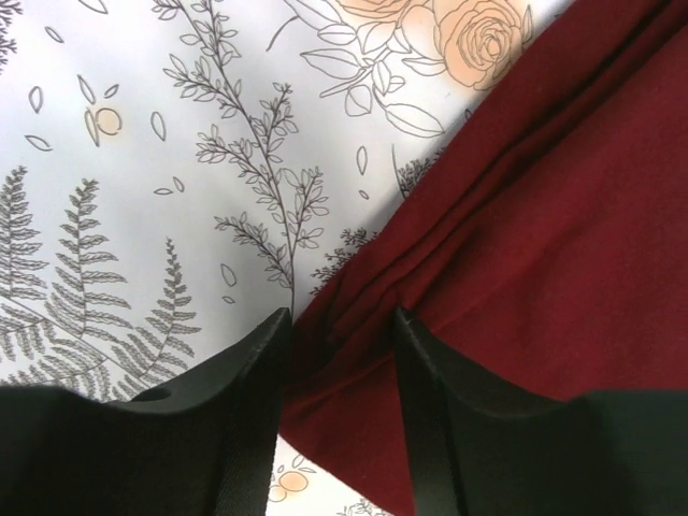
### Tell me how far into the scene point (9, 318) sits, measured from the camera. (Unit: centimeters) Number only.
14.1

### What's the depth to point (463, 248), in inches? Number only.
5.4

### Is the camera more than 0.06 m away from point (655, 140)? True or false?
True.

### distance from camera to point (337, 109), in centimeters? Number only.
13.0

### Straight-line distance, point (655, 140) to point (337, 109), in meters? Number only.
0.098

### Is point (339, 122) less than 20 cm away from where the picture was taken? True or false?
True.

